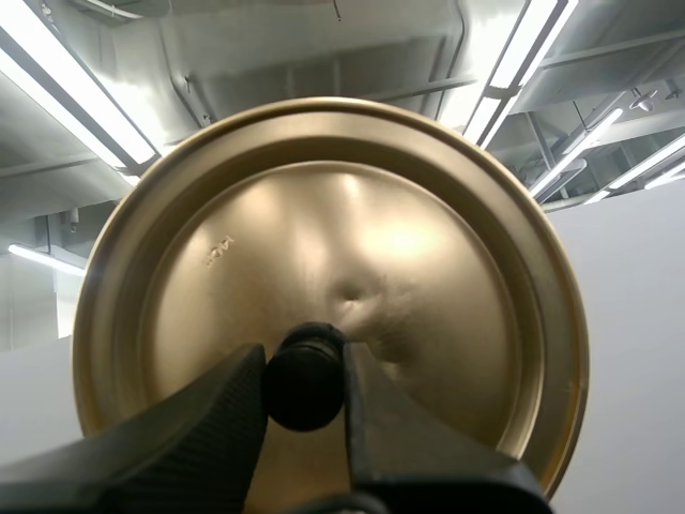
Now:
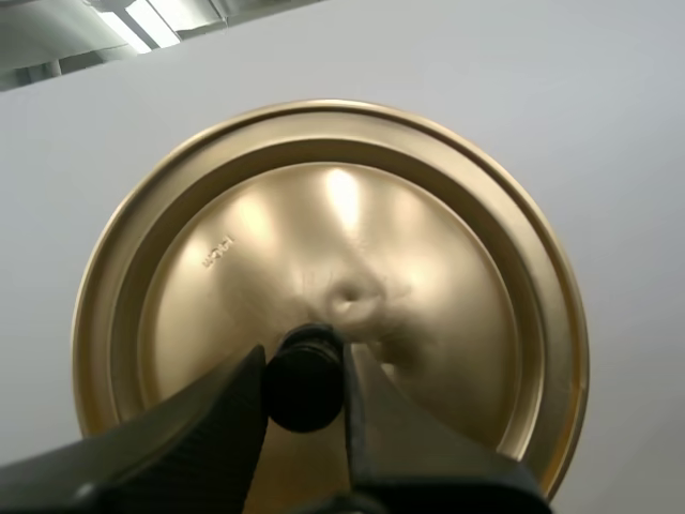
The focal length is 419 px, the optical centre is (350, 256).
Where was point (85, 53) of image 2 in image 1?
[103, 202]
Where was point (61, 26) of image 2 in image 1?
[87, 183]
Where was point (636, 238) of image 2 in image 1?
[644, 486]
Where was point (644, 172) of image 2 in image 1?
[639, 420]
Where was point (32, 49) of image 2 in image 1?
[57, 201]
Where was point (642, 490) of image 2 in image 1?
out of view
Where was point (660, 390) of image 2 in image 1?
out of view
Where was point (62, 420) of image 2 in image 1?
out of view
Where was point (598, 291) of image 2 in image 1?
out of view
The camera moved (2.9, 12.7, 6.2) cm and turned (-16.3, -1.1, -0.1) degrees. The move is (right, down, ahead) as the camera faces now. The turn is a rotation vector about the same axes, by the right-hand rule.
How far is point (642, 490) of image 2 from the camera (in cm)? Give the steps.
Match in image 1: out of view, so can't triangulate
Depth ≈ 41.6 cm
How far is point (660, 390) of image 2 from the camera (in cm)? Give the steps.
Match in image 1: out of view, so can't triangulate
Depth ≈ 41.3 cm
